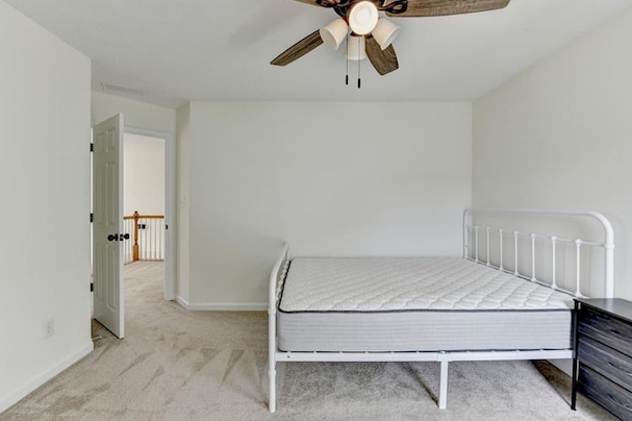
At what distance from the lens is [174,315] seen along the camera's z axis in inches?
129

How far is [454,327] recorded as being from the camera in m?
1.72

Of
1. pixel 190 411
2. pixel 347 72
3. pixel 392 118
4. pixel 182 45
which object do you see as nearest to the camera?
pixel 190 411

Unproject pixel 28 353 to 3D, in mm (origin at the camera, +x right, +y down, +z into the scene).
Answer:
(-1817, 906, 1977)

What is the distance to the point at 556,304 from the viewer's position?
5.84 feet

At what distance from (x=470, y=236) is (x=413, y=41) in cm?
216

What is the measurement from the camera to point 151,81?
9.29 feet

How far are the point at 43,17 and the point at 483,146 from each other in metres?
3.67

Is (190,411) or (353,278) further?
(353,278)

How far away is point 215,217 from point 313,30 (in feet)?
7.17

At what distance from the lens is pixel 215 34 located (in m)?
2.04

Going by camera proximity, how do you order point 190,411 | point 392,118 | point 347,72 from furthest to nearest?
point 392,118 → point 347,72 → point 190,411

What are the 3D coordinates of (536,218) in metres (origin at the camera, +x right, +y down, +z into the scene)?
(1.77, 0.06, 2.43)

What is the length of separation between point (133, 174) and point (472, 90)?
672 centimetres

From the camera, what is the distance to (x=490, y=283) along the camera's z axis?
7.18 feet

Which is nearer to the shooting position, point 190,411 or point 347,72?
point 190,411

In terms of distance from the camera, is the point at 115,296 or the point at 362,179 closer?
the point at 115,296

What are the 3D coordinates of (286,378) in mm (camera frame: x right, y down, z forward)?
(-197, 1148, 2105)

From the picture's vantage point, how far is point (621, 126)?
177 centimetres

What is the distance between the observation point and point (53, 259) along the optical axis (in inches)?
85.1

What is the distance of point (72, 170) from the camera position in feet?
7.56

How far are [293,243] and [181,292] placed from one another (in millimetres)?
1449

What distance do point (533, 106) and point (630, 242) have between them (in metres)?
1.24
